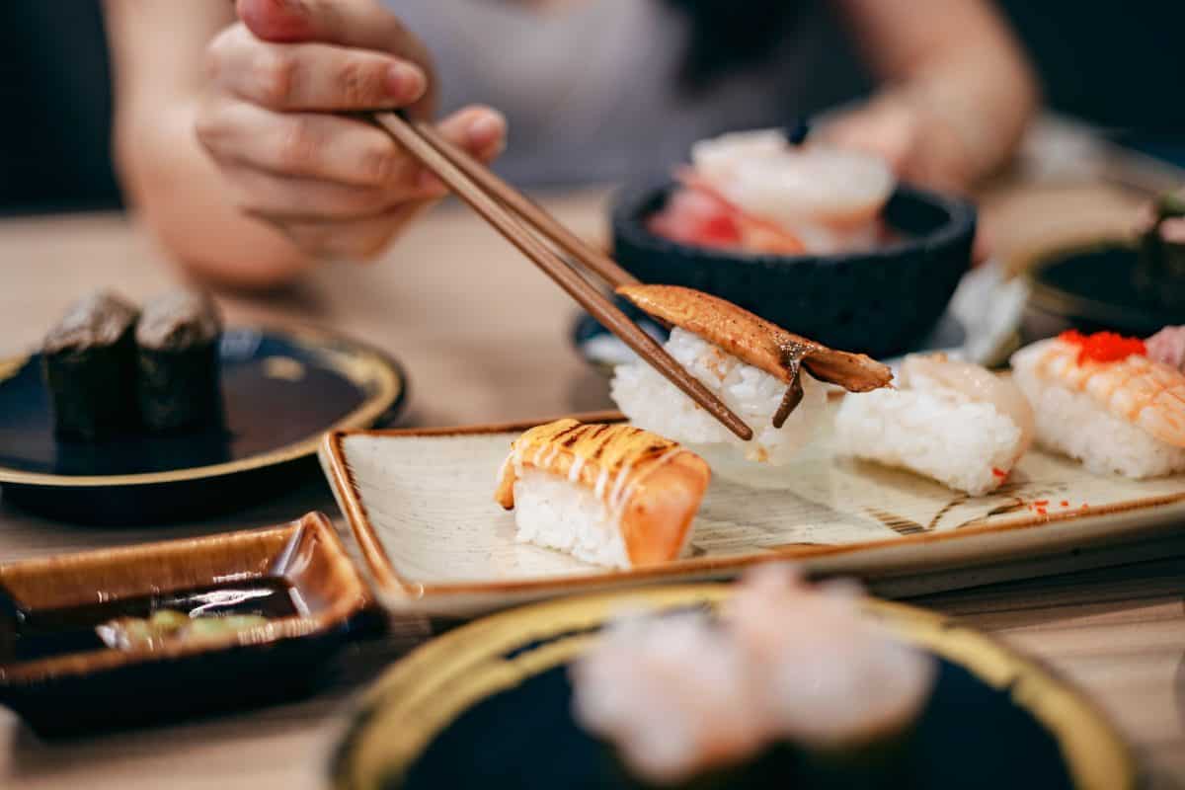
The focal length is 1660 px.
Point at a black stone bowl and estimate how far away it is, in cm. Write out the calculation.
Location: (819, 283)
Edges: (616, 255), (958, 283)
Size in the image = sqrt((958 - 616)**2 + (283 - 255)**2) = 343 px
True size ~ 11.4 cm
Distance = focal length * true size / size in the image = 1660 * 11.4 / 343 = 55.2 cm
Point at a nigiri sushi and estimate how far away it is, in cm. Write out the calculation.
Location: (739, 380)
Edges: (617, 366), (888, 383)
Size in the image = sqrt((888 - 617)**2 + (383 - 366)**2) = 272 px
True size ~ 7.8 cm
Distance = focal length * true size / size in the image = 1660 * 7.8 / 272 = 47.6 cm
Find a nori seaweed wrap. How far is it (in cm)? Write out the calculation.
Location: (93, 368)
Edges: (87, 439), (99, 291)
Size in the image = sqrt((99 - 87)**2 + (439 - 291)**2) = 148 px
True size ~ 4.8 cm
Distance = focal length * true size / size in the image = 1660 * 4.8 / 148 = 53.8 cm
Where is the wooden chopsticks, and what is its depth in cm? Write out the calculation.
Location: (538, 221)
Edges: (378, 112), (751, 434)
Size in the image = sqrt((751 - 378)**2 + (434 - 112)**2) = 493 px
True size ~ 15.6 cm
Distance = focal length * true size / size in the image = 1660 * 15.6 / 493 = 52.5 cm
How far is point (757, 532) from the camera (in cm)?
47.3
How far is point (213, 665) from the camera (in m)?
0.396
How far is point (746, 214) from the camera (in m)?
0.600
